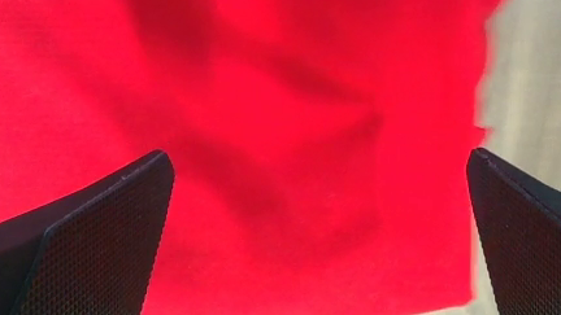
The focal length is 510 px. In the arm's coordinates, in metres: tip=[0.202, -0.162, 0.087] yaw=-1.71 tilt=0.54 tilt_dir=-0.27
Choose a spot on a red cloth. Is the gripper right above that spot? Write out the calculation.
Red cloth: pixel (265, 17)
Where the gripper would land: (308, 82)
Gap right in the picture ≈ -0.017 m
Gap up in the picture ≈ 0.029 m
Picture right, in the arm's axes = (cos(yaw), sin(yaw)) = (cos(-1.71), sin(-1.71)) = (-0.139, -0.990)
Picture up, in the arm's axes = (-sin(yaw), cos(yaw)) = (0.990, -0.139)
Move = gap right × picture right + gap up × picture up = -0.017 × (-0.139, -0.990) + 0.029 × (0.990, -0.139) = (0.031, 0.013) m
Target = tip + move = (0.202, -0.162) + (0.031, 0.013) = (0.233, -0.149) m
Distance to move = √(0.031² + 0.013²) = 0.034 m
Lined up (within 0.02 m)? 0.034 ≥ 0.02, so no
